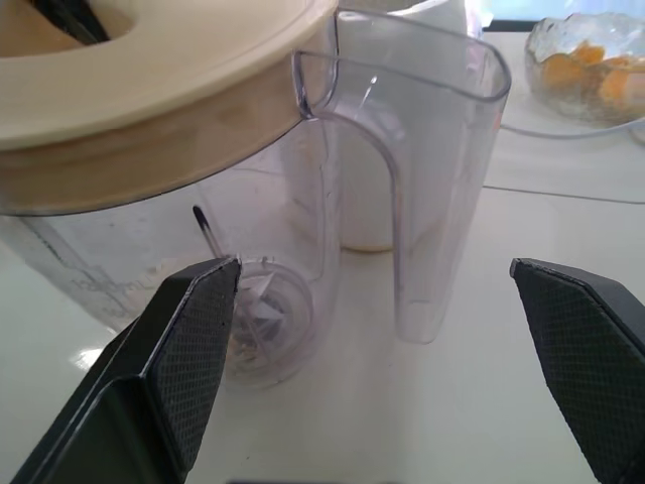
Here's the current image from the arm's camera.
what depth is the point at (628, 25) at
428 mm
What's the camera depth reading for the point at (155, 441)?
61 mm
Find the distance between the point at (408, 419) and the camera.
203 mm
